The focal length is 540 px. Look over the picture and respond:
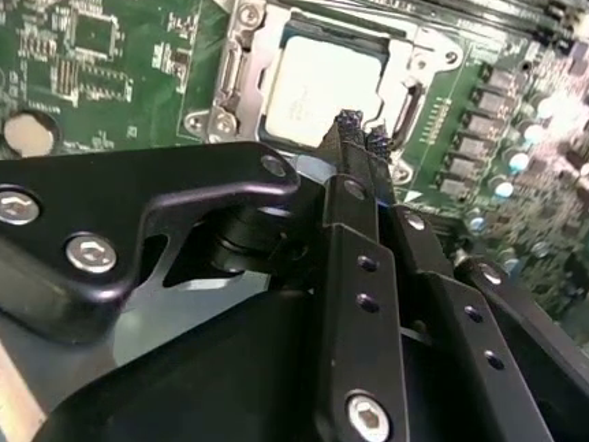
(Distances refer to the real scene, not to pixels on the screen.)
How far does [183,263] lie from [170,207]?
20mm

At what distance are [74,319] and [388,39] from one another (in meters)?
0.17

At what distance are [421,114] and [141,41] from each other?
0.388ft

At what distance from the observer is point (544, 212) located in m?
0.25

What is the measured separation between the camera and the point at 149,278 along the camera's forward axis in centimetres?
9.5

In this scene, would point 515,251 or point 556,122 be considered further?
point 515,251

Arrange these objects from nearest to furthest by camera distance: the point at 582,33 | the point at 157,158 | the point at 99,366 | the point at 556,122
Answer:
the point at 99,366 < the point at 157,158 < the point at 582,33 < the point at 556,122

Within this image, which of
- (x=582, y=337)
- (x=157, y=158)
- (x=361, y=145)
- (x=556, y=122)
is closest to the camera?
(x=157, y=158)

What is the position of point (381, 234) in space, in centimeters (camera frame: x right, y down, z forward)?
(2.0, 0.3, 12.1)

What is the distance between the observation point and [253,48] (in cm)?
20.6

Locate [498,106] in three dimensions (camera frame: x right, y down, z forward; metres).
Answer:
(0.084, -0.047, 0.218)

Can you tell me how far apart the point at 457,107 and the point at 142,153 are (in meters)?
0.17

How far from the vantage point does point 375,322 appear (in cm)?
7.9

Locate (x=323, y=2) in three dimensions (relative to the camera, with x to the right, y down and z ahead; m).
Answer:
(0.011, -0.083, 0.200)

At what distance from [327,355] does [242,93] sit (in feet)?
0.54

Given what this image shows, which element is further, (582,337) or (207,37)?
(582,337)

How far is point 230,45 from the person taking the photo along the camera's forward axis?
8.13 inches

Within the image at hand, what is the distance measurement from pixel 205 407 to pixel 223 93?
0.17m

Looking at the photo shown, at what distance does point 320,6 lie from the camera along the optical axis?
20.1 centimetres

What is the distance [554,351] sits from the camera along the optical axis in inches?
3.97

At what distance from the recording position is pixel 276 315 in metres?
0.08

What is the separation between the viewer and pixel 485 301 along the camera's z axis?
9.9cm

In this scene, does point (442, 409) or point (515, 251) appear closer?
point (442, 409)
